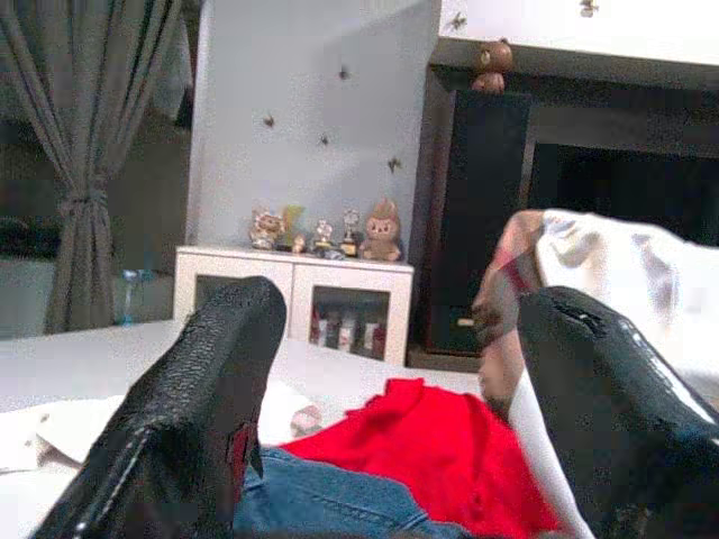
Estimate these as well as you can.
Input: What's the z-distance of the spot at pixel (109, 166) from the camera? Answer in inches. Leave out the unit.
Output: 59.0
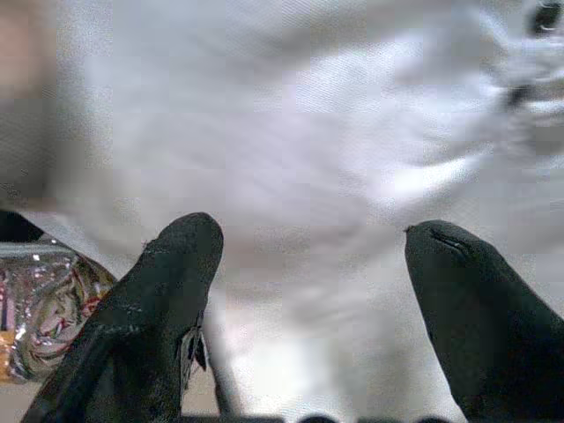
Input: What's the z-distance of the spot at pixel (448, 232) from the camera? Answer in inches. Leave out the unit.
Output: 3.3
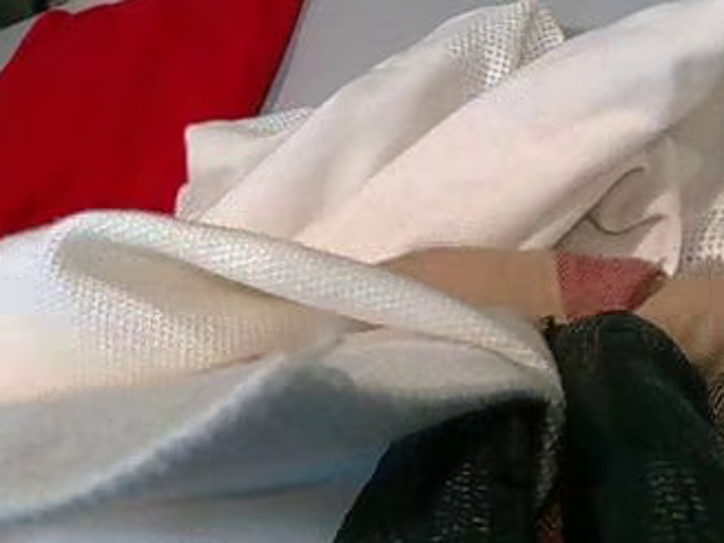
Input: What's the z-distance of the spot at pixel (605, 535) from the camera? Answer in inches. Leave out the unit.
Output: 2.5
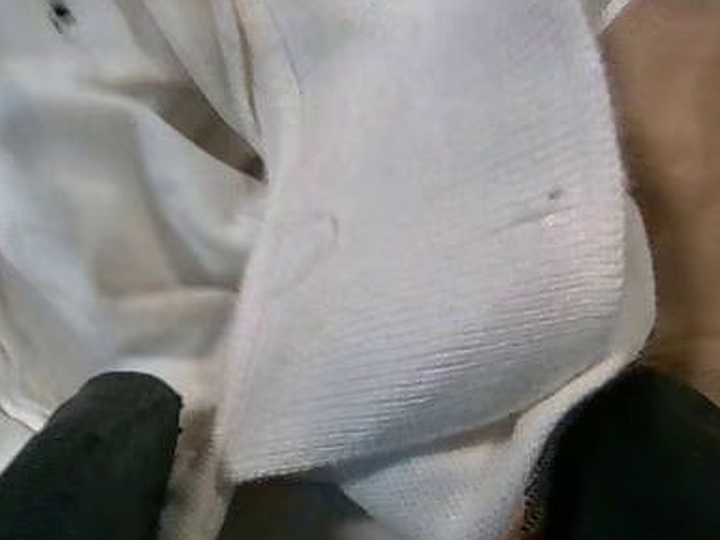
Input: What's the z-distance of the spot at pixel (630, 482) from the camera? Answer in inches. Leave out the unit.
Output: 2.9
